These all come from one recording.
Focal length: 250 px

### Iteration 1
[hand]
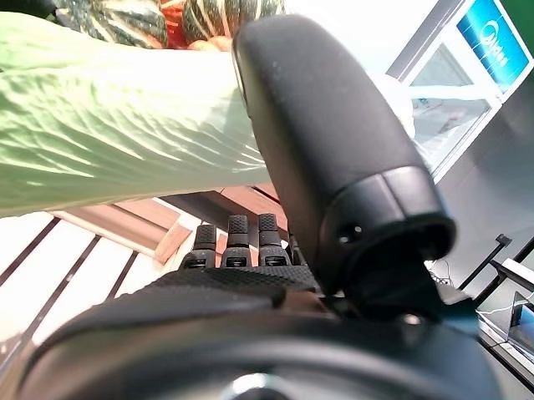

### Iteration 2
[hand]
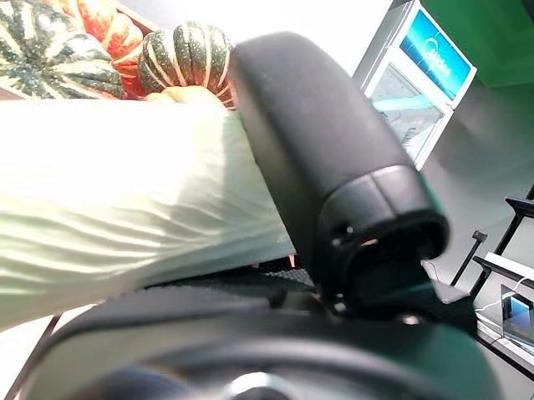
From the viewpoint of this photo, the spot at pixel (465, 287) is 1586 mm away.
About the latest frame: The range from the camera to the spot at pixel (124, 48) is 486 mm.
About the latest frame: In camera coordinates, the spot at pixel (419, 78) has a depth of 1345 mm.
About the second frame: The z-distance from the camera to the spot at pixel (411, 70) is 1309 mm.
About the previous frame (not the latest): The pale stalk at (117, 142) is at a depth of 123 mm.
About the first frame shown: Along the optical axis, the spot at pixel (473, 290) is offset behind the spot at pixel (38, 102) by 1442 mm.
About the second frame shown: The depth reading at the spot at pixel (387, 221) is 49 mm.
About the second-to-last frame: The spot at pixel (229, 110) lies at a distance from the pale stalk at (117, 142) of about 57 mm.
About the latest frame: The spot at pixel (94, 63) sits 376 mm from the camera.
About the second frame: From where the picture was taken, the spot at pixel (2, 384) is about 324 mm away.
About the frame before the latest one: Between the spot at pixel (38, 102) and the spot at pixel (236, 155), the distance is 94 mm.
